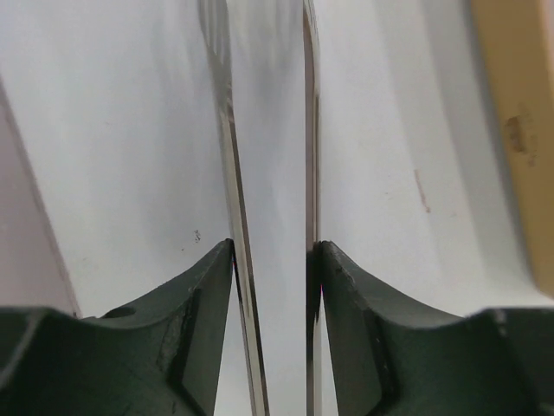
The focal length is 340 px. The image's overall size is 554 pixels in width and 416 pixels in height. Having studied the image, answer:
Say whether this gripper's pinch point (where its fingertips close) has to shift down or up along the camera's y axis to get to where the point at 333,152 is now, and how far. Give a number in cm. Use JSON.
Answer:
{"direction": "up", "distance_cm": 5.2}

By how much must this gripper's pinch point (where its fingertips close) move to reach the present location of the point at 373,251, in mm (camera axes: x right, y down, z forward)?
(57, 7, 51)

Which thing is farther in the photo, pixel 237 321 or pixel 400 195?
pixel 237 321

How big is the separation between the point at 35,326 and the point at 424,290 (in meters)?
0.200

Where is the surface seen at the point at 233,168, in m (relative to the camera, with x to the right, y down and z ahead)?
(-0.029, -0.026, 0.209)

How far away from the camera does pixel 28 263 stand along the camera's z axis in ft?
0.813

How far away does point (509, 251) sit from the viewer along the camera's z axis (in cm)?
18.7

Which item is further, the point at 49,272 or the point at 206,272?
the point at 49,272

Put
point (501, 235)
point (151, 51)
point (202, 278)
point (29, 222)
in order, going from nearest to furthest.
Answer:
point (202, 278)
point (501, 235)
point (151, 51)
point (29, 222)

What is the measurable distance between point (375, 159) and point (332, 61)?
0.060 m

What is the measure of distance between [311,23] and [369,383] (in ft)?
0.614

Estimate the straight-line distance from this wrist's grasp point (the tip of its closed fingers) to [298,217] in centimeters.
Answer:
5.9

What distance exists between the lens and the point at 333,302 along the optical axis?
0.373 feet

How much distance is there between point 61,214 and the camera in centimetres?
23.4

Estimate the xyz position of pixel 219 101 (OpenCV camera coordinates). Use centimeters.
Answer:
(-3.7, -6.6, 20.6)

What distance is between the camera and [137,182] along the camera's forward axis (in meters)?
0.222

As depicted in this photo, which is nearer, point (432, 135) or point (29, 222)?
point (432, 135)

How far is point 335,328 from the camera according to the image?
0.363ft

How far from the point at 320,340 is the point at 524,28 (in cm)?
18.9

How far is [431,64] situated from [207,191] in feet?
0.488

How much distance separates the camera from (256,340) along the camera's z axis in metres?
0.220

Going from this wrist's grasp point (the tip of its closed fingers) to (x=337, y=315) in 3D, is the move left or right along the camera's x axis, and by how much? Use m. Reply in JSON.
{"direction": "right", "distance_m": 0.020}

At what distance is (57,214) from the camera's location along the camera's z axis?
0.769 feet

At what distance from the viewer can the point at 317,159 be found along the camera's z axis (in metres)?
0.200

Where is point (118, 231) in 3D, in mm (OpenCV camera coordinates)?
(-110, 14, 228)

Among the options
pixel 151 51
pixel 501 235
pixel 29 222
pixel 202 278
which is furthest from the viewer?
pixel 29 222

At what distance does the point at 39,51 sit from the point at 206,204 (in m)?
0.151
